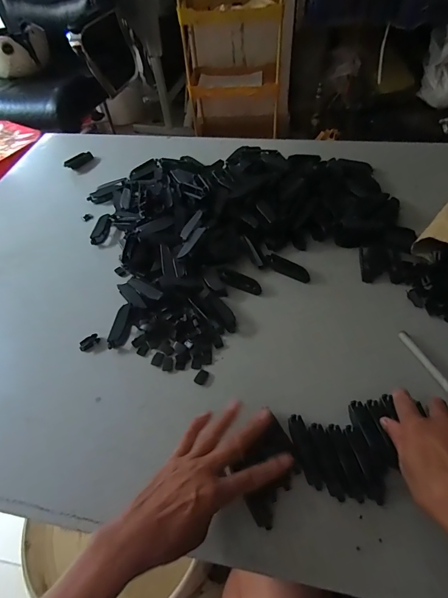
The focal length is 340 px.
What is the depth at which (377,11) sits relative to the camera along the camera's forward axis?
139.3 cm

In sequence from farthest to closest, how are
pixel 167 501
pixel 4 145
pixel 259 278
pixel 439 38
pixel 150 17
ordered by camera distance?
1. pixel 150 17
2. pixel 439 38
3. pixel 4 145
4. pixel 259 278
5. pixel 167 501

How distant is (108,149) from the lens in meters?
0.82

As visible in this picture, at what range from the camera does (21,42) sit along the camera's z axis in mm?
1264

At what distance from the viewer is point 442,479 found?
0.932 feet

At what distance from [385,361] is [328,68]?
1702mm

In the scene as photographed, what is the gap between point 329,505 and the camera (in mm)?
356

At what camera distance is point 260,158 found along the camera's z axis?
681 mm

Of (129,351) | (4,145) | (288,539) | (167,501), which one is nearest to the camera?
(167,501)

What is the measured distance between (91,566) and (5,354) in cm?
34.6

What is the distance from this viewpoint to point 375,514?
13.60 inches

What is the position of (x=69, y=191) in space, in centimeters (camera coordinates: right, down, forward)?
(-34.3, -23.8, 75.9)

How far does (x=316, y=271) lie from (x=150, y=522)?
0.40m

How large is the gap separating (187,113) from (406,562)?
2021 mm

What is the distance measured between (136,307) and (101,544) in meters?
0.31

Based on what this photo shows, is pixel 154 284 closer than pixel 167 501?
No

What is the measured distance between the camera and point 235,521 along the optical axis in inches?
13.83

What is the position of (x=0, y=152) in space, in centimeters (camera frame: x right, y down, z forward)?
(-72.2, -47.2, 110.4)

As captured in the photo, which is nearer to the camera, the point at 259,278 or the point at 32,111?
the point at 259,278

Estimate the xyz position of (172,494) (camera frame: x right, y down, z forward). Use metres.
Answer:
(-0.046, 0.173, 0.303)

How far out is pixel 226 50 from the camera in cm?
159.4

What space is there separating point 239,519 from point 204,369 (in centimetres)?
17.3
